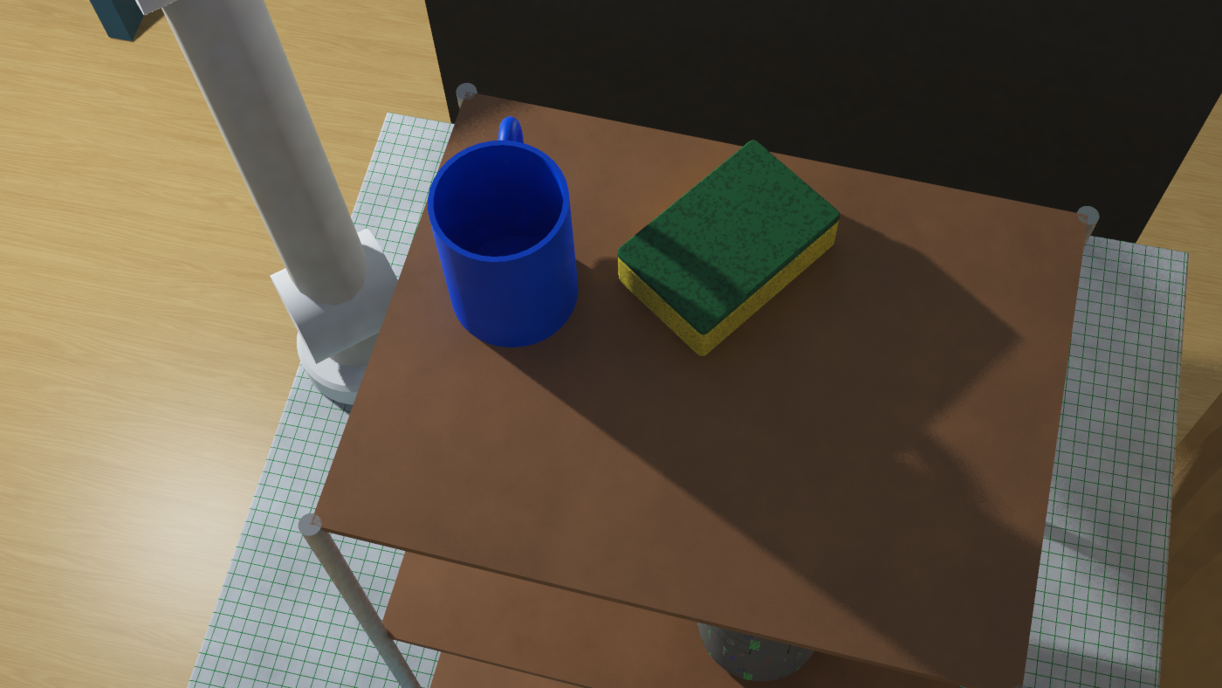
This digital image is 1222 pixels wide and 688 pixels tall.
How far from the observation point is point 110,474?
6.541 ft

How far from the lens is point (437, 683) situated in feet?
3.926

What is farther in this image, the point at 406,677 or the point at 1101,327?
the point at 1101,327

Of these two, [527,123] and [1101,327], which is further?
[1101,327]

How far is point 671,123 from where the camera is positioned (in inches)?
64.40

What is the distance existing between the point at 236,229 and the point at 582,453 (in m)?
1.458

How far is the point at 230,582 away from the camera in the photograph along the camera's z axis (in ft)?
4.084

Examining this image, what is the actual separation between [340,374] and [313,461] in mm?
78

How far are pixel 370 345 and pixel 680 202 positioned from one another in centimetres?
49.7

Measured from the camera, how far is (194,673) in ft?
3.977

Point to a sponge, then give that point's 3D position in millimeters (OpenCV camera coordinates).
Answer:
(727,246), at (64, -53, 827)

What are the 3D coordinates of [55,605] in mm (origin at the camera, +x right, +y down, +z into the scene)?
(-708, 333, 1917)

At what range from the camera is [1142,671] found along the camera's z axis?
1192 mm

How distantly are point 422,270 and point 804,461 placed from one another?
24.3 cm

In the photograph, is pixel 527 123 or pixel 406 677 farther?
pixel 406 677

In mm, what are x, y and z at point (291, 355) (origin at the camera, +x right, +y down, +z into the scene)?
(-439, 16, 2064)

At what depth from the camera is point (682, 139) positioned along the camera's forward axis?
0.898 metres

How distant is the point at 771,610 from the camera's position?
771 millimetres
